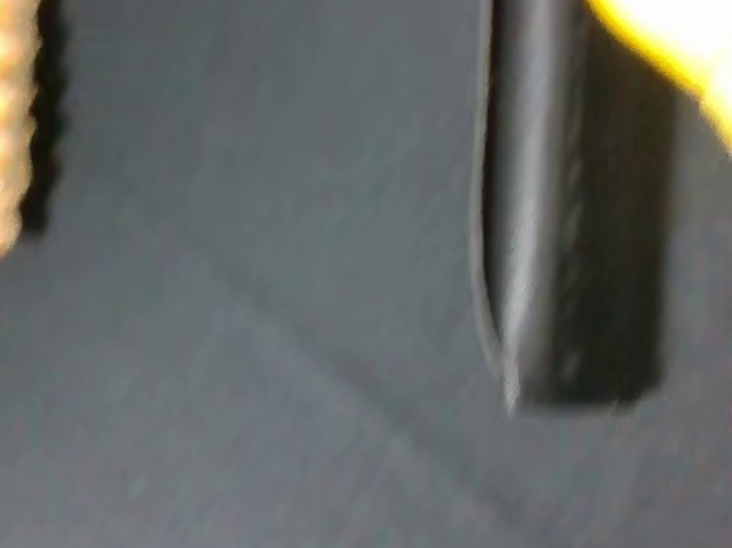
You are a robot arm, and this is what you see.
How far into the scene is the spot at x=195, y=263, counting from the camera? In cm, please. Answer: Looks like 38.4 cm.
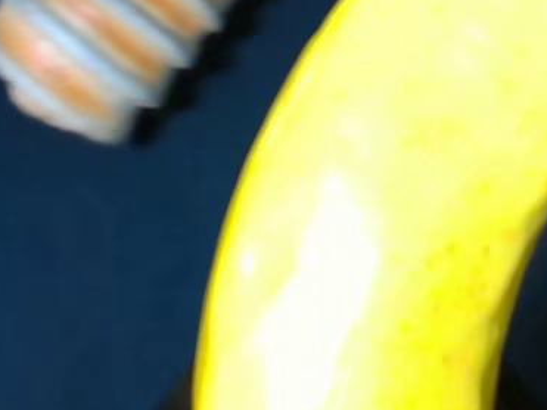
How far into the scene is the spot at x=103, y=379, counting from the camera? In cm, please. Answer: Looks like 30.0 cm.
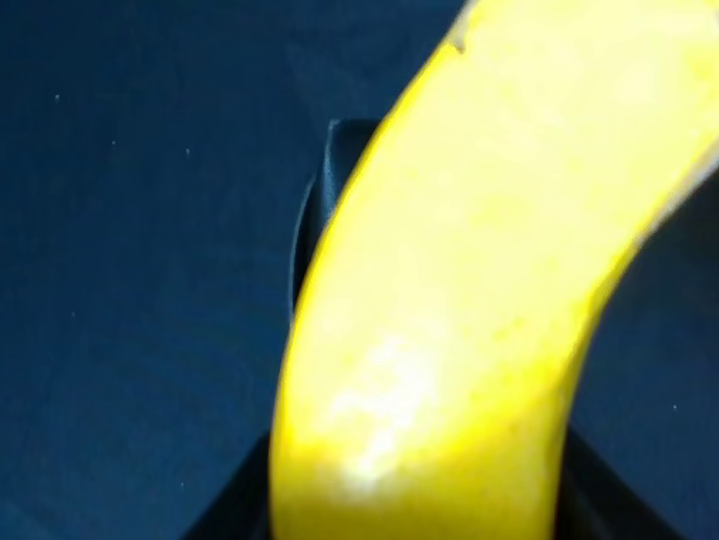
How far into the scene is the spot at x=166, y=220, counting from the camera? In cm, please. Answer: Looks like 32.1 cm.
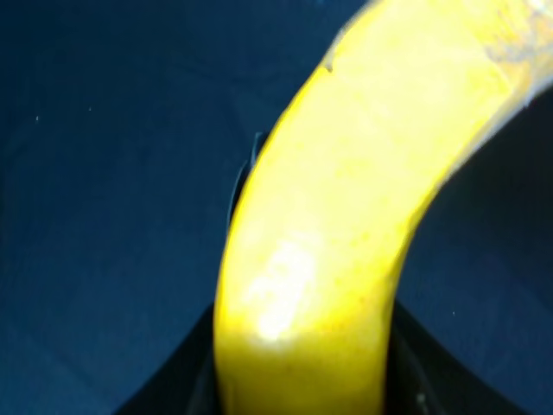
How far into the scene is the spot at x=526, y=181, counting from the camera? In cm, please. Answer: Looks like 29.6 cm.
